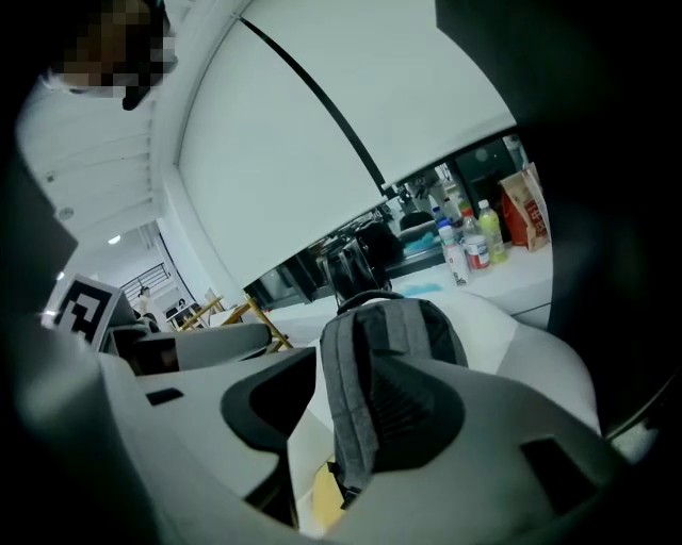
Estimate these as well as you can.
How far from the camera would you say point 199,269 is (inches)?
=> Roughly 58.7 inches.
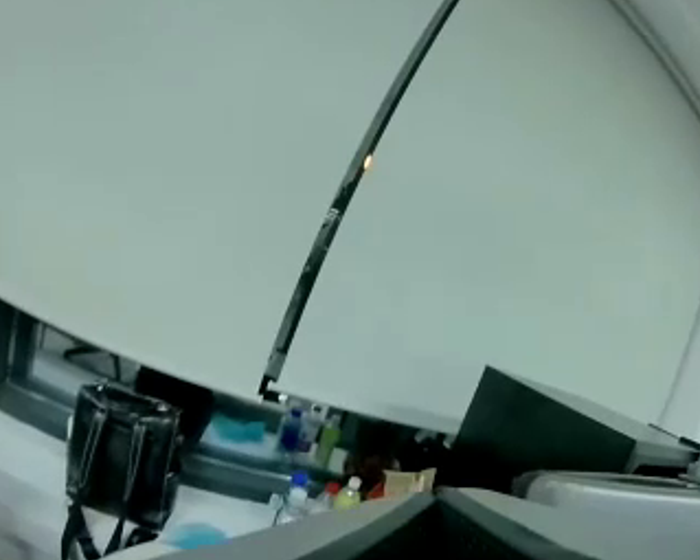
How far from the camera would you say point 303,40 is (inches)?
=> Roughly 29.0 inches.
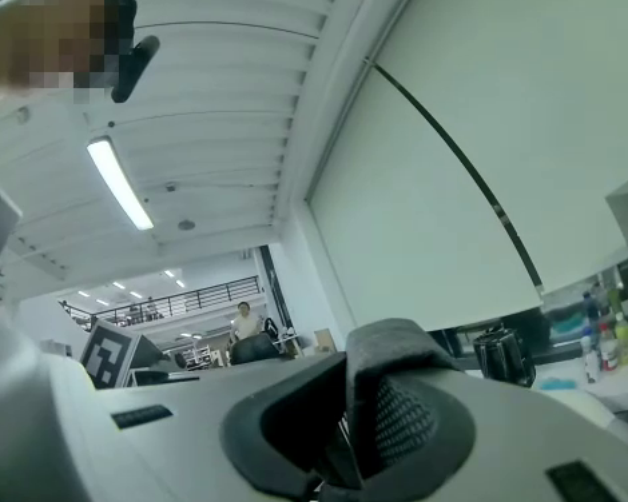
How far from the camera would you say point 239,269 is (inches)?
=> Roughly 210.5 inches.
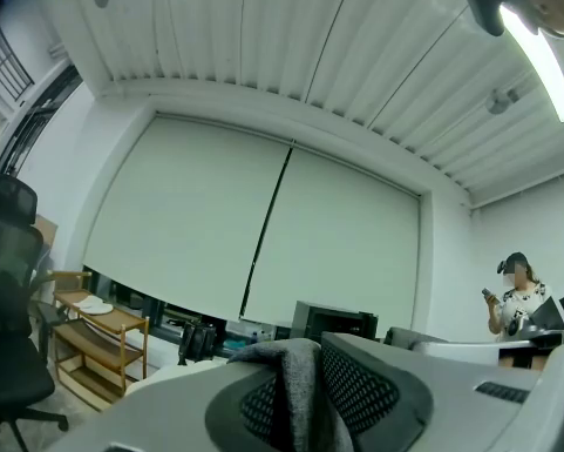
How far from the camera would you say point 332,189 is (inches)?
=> Roughly 69.2 inches.
